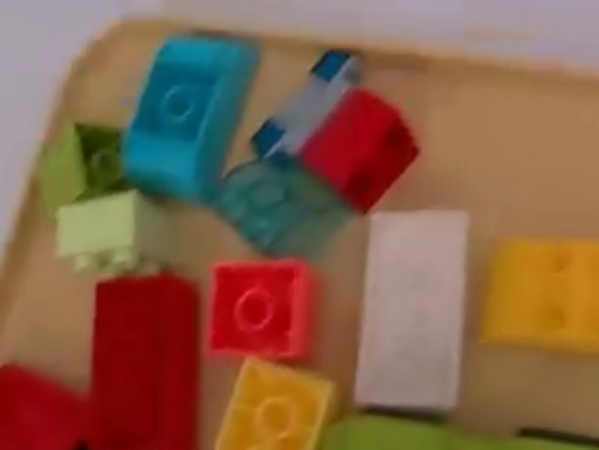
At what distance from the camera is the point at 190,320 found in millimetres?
290

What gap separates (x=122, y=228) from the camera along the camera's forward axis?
0.29 meters

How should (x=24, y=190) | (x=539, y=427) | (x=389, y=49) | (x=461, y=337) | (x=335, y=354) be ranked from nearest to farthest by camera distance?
(x=539, y=427), (x=461, y=337), (x=335, y=354), (x=389, y=49), (x=24, y=190)

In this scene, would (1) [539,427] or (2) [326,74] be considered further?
(2) [326,74]

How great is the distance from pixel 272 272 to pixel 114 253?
5.8 cm

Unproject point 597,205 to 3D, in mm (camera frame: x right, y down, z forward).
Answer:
(96, -6, 265)

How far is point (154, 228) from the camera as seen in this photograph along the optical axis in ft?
0.99

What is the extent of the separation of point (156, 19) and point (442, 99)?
0.13m

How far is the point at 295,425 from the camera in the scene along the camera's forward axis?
254 millimetres

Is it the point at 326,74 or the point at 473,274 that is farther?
the point at 326,74

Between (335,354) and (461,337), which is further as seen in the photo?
(335,354)

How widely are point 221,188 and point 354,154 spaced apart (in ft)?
0.16

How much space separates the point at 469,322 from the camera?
266 mm

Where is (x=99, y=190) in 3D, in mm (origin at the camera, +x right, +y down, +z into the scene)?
(-74, -12, 310)

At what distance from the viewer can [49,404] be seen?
0.29 metres

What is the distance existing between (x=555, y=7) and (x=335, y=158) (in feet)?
0.32

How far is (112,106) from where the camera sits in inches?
13.54

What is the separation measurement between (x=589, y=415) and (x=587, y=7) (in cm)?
14.1

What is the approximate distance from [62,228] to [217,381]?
0.08 metres

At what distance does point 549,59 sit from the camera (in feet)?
0.95

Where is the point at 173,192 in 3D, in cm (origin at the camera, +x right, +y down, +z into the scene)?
(-4.7, -1.2, 31.1)

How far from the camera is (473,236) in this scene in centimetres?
27.6

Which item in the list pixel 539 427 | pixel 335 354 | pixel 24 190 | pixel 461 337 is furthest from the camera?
pixel 24 190
